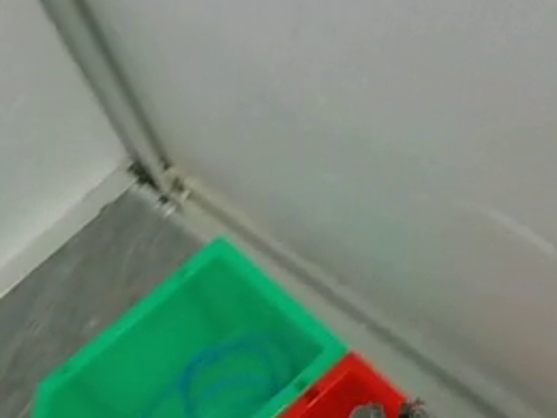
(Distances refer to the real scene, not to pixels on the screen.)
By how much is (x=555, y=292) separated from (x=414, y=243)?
10.6cm

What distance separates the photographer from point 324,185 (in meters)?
0.531

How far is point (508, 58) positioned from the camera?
0.317 m

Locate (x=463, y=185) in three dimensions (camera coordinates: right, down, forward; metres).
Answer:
(0.090, -0.011, 0.403)

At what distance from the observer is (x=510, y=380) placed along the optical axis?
516mm

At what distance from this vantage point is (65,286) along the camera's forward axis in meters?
0.647

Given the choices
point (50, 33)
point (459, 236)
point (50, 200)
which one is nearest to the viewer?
point (459, 236)

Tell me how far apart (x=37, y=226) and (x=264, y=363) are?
0.762 ft

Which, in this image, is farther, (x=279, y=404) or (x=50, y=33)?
(x=50, y=33)

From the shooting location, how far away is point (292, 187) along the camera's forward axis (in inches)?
22.59

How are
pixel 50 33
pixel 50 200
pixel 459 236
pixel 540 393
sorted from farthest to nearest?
pixel 50 200 → pixel 50 33 → pixel 540 393 → pixel 459 236

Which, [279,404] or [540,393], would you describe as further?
[540,393]

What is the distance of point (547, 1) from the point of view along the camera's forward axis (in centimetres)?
28.1

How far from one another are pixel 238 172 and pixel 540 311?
0.275 m

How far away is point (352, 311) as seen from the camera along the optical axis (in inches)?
24.03

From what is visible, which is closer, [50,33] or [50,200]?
[50,33]

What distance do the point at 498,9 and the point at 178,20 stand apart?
0.261 meters

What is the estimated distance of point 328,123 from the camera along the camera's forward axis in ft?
1.537

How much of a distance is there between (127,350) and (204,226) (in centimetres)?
17.1

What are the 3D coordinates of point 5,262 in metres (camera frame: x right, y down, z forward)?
(-0.206, 0.043, 0.677)

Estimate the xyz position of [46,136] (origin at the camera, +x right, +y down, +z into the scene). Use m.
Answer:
(-0.169, -0.051, 0.664)

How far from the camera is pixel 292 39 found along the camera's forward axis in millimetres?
436

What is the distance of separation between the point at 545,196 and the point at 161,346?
0.281 m
